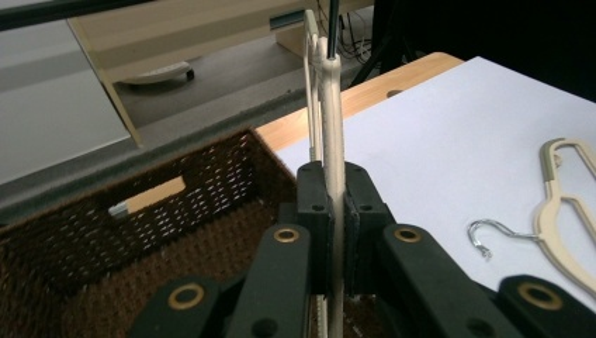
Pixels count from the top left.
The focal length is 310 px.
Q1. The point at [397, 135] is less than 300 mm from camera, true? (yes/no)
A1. no

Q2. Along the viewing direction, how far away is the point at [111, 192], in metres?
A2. 0.30

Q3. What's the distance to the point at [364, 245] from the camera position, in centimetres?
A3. 8

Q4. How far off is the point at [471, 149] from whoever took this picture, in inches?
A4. 19

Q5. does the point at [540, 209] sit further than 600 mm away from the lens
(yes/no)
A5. no

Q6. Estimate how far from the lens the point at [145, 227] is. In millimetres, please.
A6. 348

